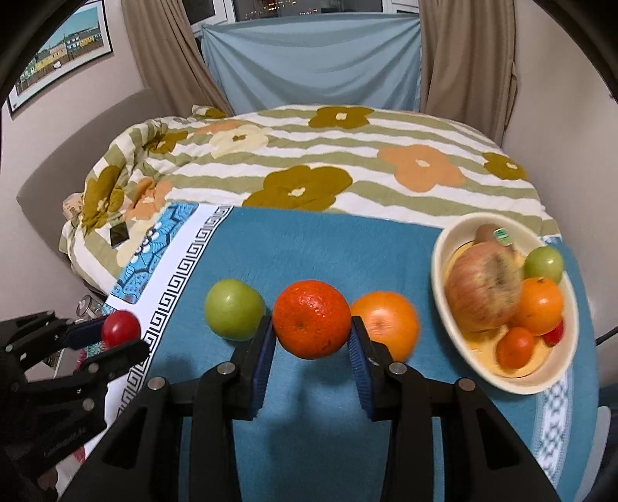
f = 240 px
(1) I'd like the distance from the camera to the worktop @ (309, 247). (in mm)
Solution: approx. 256 millimeters
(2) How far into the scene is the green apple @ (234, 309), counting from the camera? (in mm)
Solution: approx. 168 millimeters
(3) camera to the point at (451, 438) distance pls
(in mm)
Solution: approx. 51 millimeters
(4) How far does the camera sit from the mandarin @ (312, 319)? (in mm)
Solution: approx. 103 millimeters
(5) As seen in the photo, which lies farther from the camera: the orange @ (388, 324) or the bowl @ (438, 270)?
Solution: the bowl
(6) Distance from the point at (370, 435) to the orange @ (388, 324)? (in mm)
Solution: approx. 89 millimeters
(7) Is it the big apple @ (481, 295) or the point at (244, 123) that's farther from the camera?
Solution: the point at (244, 123)
